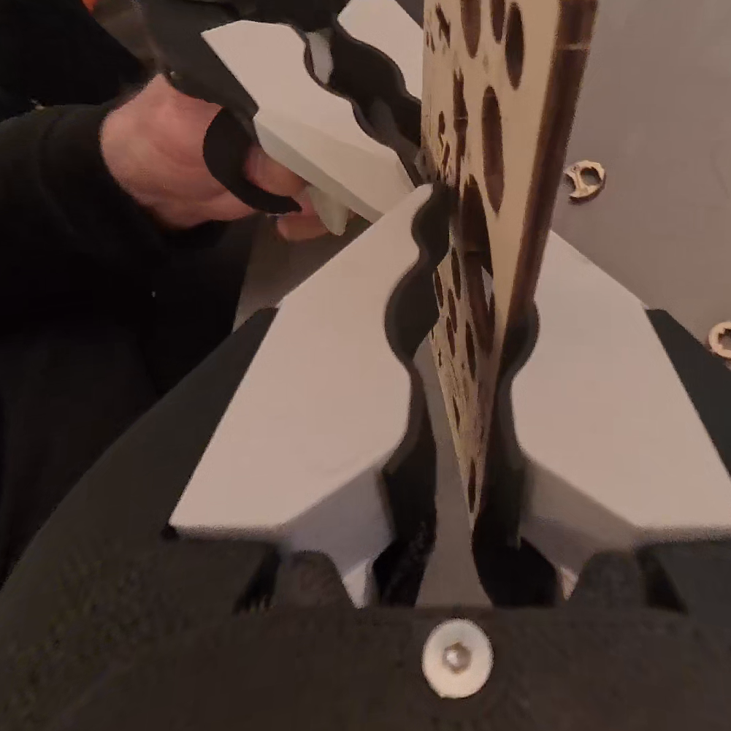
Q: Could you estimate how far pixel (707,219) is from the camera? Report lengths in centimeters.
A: about 18.9 centimeters
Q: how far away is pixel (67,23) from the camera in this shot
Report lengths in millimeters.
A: about 601 millimeters
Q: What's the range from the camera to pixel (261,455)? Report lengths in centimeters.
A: about 7.7 centimeters
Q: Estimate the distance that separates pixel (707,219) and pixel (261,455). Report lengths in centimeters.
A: about 18.6 centimeters
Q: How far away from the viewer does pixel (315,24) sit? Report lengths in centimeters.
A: about 19.9 centimeters
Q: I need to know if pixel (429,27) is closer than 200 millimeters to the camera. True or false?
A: true
